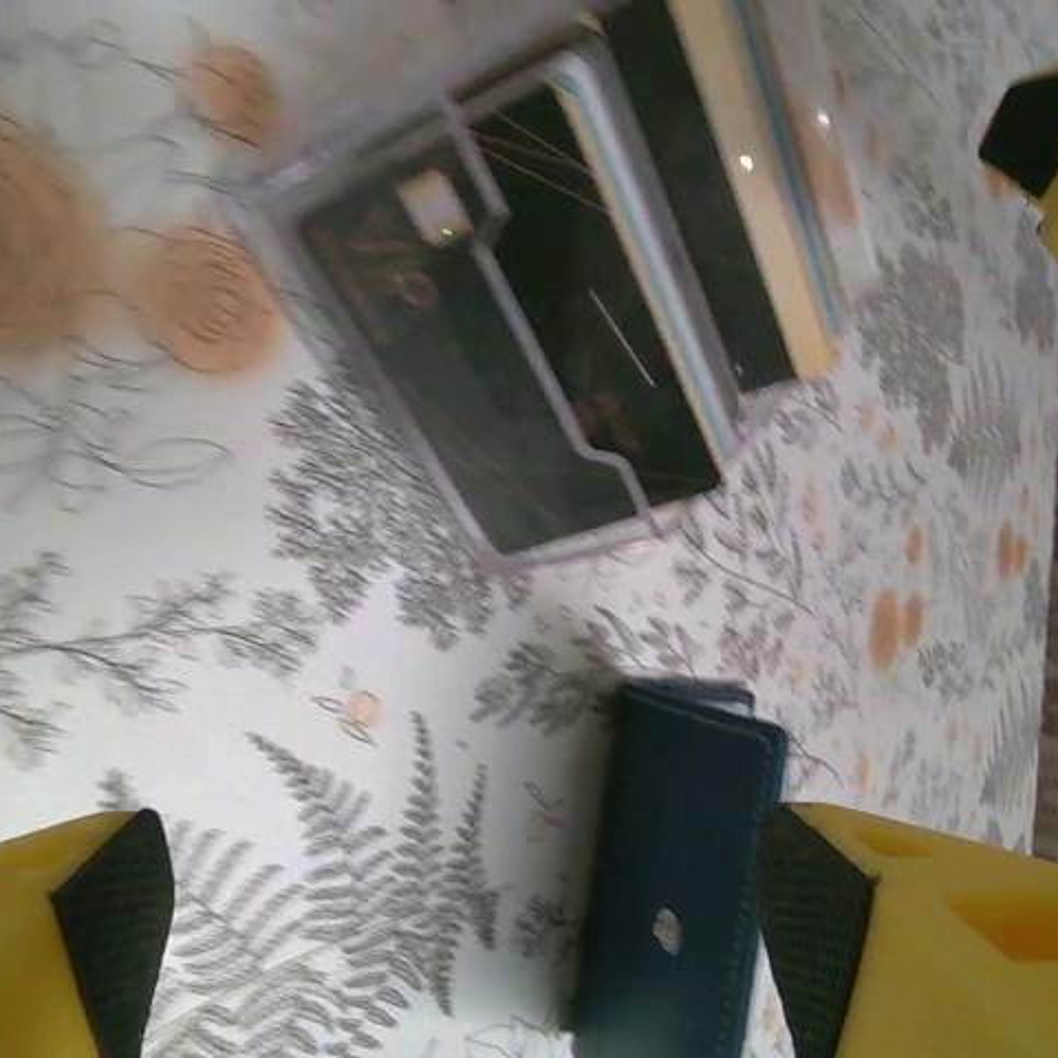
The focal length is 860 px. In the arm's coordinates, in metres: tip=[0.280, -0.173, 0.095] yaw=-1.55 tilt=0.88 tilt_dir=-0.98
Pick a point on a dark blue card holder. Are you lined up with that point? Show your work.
Dark blue card holder: pixel (679, 882)
Going straight down, the gripper lands at: (131, 721)
Offset right in the image ≈ 0.112 m
Offset up in the image ≈ -0.051 m
Image right, in the arm's axes = (cos(yaw), sin(yaw)) = (cos(-1.55), sin(-1.55)) = (0.021, -1.000)
Image up, in the arm's axes = (-sin(yaw), cos(yaw)) = (1.000, 0.021)
Move = offset right × image right + offset up × image up = 0.112 × (0.021, -1.000) + (-0.051) × (1.000, 0.021) = (-0.049, -0.113) m
Target = tip + move = (0.280, -0.173) + (-0.049, -0.113) = (0.231, -0.286) m
Length of the move = √((-0.049)² + (-0.113)²) = 0.123 m
Lined up (within 0.02 m)? 0.123 ≥ 0.02, so no
